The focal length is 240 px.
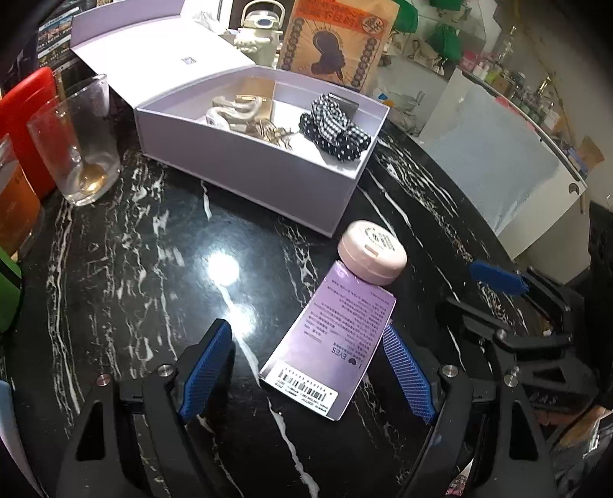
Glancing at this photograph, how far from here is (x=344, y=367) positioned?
4.64 inches

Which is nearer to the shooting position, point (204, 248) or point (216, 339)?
point (216, 339)

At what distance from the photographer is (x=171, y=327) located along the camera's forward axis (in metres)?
0.122

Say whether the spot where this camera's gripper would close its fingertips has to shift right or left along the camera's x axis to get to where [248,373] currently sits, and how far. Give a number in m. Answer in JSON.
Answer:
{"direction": "left", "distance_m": 0.032}

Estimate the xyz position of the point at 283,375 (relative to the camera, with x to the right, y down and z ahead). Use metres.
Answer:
(-0.011, 0.059, 0.109)

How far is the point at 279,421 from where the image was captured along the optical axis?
0.108 meters

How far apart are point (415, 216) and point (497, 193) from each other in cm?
65.6

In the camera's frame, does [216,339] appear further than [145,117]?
No

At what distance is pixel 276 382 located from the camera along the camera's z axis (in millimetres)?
106

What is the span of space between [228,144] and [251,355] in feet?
0.472

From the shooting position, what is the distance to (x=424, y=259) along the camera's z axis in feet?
0.644

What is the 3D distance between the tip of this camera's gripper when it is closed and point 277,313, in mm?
21

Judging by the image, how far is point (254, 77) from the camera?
26.8 centimetres

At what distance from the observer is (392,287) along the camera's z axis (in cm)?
17.2

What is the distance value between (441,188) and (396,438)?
302 millimetres

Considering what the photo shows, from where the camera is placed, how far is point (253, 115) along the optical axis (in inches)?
7.63

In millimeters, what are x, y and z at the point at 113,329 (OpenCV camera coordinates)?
(-124, 45, 109)

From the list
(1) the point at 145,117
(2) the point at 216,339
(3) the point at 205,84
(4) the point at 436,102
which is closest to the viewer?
(2) the point at 216,339

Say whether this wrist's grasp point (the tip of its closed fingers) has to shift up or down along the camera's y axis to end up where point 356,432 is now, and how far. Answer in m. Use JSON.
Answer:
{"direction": "down", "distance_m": 0.069}

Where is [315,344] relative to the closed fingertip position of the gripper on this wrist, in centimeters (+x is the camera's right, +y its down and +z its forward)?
(0.5, 1.2, -0.9)

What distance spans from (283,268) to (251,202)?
66mm

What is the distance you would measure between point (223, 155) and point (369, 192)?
14.5 cm

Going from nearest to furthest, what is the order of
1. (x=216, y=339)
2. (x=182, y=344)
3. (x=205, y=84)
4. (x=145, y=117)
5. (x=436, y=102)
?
1. (x=216, y=339)
2. (x=182, y=344)
3. (x=145, y=117)
4. (x=205, y=84)
5. (x=436, y=102)

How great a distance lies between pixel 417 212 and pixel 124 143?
360mm

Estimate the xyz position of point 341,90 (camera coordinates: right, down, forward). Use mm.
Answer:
(51, -236, 265)

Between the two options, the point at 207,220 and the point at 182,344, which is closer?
the point at 182,344

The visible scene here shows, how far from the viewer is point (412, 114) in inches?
67.60
